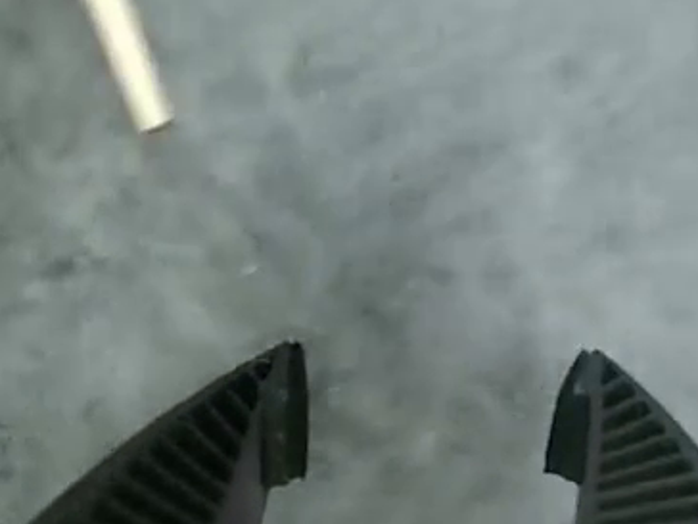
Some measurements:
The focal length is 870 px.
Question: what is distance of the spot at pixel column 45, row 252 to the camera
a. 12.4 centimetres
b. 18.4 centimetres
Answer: a

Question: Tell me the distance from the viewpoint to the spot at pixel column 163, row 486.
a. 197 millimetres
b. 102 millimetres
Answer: b

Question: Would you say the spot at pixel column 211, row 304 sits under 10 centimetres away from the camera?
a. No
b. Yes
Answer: a

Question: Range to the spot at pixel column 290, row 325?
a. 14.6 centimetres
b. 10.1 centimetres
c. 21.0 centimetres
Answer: a

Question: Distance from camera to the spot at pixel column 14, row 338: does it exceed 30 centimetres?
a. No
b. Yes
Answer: a

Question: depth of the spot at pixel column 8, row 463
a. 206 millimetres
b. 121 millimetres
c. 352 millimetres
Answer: b

